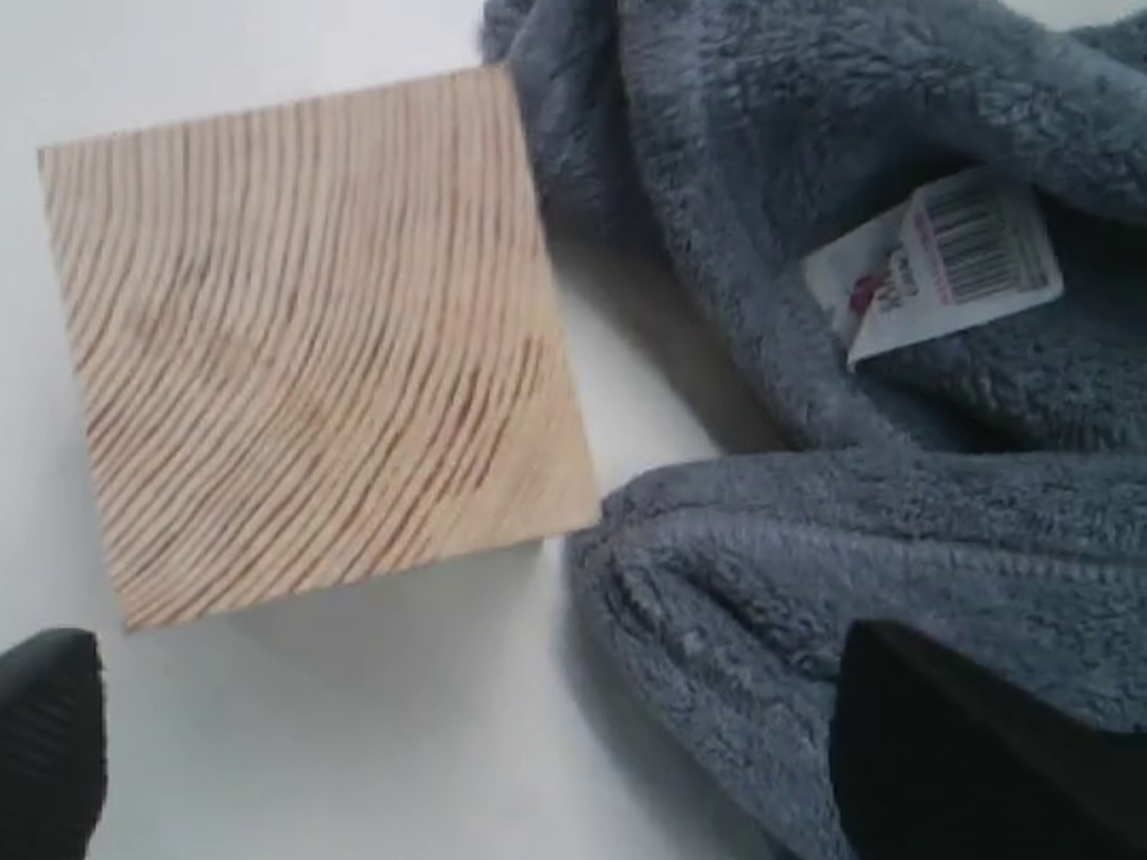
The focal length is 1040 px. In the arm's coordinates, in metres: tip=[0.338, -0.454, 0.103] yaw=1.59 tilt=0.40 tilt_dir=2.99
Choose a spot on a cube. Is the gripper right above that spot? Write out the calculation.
Cube: at (316, 341)
Going straight down, the gripper lands at: (432, 618)
Offset right in the picture ~ -0.022 m
Offset up in the picture ~ 0.053 m
Picture right, in the arm's axes = (cos(yaw), sin(yaw)) = (cos(1.59), sin(1.59)) = (-0.019, 1.000)
Picture up, in the arm's axes = (-sin(yaw), cos(yaw)) = (-1.000, -0.019)
Move = offset right * picture right + offset up * picture up = -0.022 * (-0.019, 1.000) + 0.053 * (-1.000, -0.019) = (-0.053, -0.023) m
New position = tip + move = (0.338, -0.454) + (-0.053, -0.023) = (0.285, -0.477) m
Distance to move = sqrt((-0.053)**2 + (-0.023)**2) = 0.058 m
Lined up (within 0.02 m)? 0.058 >= 0.02, so no
